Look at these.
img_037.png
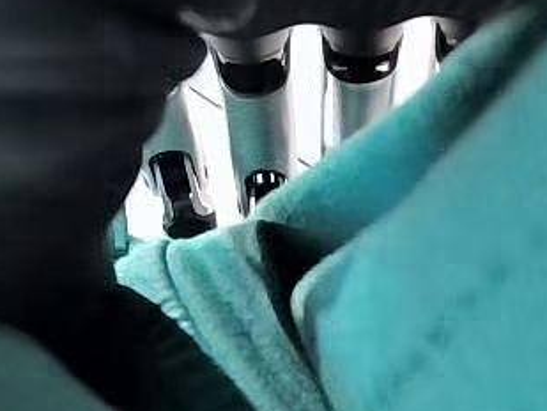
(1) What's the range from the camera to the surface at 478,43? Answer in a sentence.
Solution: Judging by eye, the surface at 478,43 is 8 cm from the camera.
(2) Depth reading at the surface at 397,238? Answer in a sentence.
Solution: Measured from the camera, the surface at 397,238 is 6 cm away.
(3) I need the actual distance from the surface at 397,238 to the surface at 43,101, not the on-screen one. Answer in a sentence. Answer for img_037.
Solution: Going straight from the surface at 397,238 to the surface at 43,101 covers 5 cm.
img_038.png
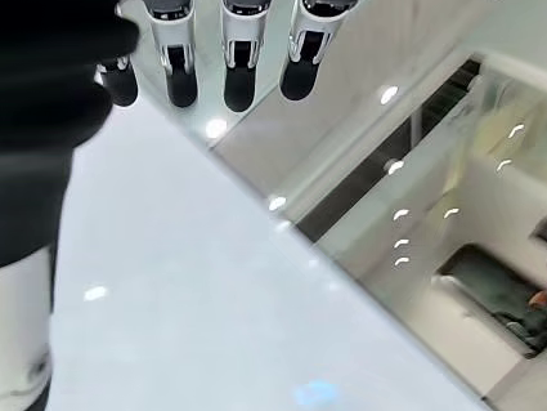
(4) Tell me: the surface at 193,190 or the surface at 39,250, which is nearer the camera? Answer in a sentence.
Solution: Weighing the surface at 193,190 against the surface at 39,250 for camera distance, the nearer is the surface at 39,250.
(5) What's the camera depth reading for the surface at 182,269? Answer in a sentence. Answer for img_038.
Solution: The distance between the lens and the surface at 182,269 is 57 cm.
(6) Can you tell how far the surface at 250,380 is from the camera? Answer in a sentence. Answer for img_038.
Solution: Seen from the camera, the surface at 250,380 lies at a depth of 53 cm.
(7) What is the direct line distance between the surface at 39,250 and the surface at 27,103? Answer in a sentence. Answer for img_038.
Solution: The surface at 27,103 lies at a distance from the surface at 39,250 of about 3 cm.
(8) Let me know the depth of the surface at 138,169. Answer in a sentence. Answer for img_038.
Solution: Judging by eye, the surface at 138,169 is 63 cm from the camera.
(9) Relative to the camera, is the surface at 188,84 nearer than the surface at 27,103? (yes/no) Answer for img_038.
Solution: No.
